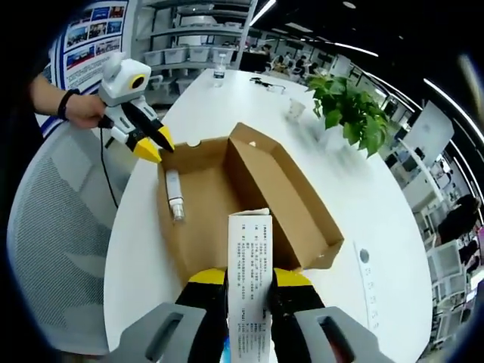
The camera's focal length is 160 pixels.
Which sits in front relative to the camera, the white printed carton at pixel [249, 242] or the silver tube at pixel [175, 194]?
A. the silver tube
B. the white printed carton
B.
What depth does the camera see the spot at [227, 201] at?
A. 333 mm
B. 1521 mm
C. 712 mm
A.
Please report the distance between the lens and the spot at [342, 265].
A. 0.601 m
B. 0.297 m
B.
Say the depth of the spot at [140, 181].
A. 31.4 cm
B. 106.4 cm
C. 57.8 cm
A.
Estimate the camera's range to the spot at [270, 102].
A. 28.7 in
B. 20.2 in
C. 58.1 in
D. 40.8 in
A.
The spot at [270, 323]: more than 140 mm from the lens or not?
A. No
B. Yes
A.
